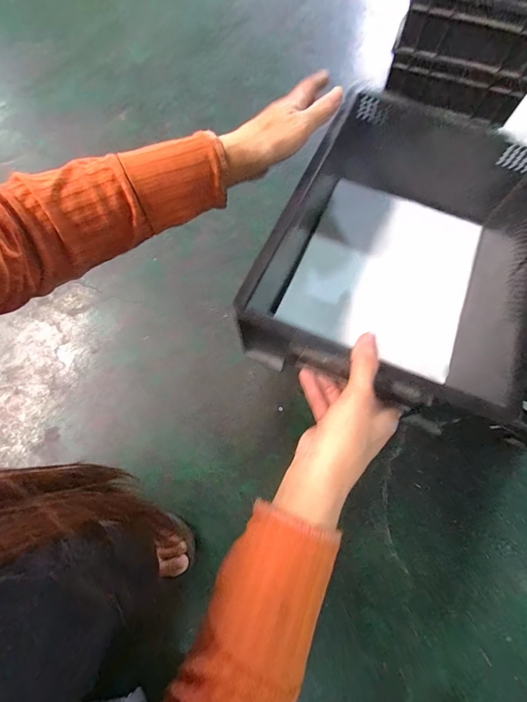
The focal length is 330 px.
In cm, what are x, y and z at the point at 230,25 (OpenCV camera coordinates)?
(-10.1, -101.3, 102.1)

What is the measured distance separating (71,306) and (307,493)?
0.64 m

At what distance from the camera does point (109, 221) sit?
282 mm

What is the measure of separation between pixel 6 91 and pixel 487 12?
45.60 inches

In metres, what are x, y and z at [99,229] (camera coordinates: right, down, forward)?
(-0.137, -0.102, 0.282)

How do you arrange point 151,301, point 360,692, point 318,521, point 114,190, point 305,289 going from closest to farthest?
point 318,521 < point 114,190 < point 305,289 < point 360,692 < point 151,301

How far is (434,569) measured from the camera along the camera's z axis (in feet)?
1.65

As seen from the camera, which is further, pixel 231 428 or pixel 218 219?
pixel 218 219

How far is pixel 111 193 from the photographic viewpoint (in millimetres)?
274

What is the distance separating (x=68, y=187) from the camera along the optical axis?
265 millimetres

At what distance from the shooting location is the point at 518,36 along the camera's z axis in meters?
0.70

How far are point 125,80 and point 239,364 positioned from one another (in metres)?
0.90

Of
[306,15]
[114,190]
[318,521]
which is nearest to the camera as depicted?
[318,521]

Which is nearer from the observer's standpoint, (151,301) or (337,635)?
(337,635)

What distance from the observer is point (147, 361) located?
2.097 ft

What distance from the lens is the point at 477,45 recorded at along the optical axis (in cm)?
73.7

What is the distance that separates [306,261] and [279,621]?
1.182 ft

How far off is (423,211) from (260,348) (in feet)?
1.05

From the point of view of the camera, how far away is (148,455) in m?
0.58

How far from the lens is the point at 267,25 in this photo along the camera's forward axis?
3.237ft

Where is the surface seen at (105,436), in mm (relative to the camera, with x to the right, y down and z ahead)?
(-277, 151, 593)

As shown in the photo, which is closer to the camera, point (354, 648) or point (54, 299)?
point (354, 648)

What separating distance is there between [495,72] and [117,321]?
1.04m
